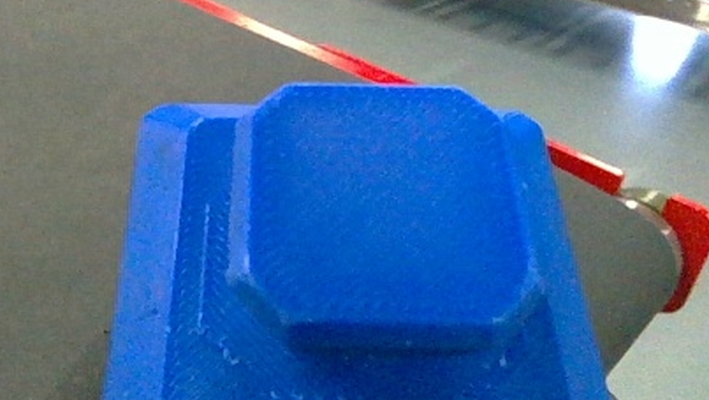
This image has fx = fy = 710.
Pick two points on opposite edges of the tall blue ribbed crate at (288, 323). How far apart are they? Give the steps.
Actual span ≈ 4.7 cm
Edge pixels: (114, 322), (589, 326)
Apparent span = sqrt((589 - 114)^2 + (326 - 322)^2) = 475 px
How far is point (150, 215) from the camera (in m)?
0.070
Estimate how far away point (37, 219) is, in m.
0.469
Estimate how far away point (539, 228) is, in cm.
6.8
